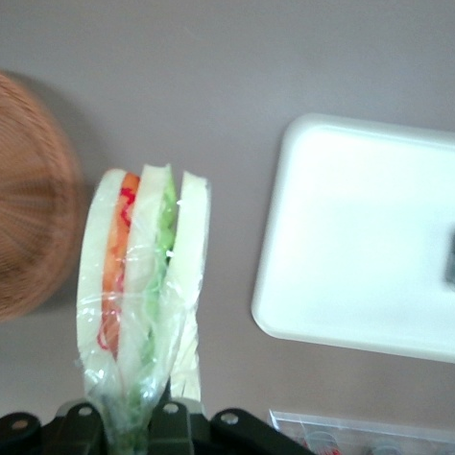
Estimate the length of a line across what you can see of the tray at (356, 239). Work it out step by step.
Actual size ≈ 28.0 cm
Edges: (369, 349), (400, 128)
Size in pixels = √((400 − 369)² + (349 − 128)²) = 223 px
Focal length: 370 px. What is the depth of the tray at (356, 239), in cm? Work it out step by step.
Distance from the camera = focal length × actual size / size in pixels = 370 × 28.0 / 223 = 46.5 cm
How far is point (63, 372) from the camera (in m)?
0.508
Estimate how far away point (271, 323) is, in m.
0.479
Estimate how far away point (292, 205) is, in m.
0.442
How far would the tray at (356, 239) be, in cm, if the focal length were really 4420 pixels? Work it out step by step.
Distance from the camera = focal length × actual size / size in pixels = 4420 × 28.0 / 223 = 555.0 cm
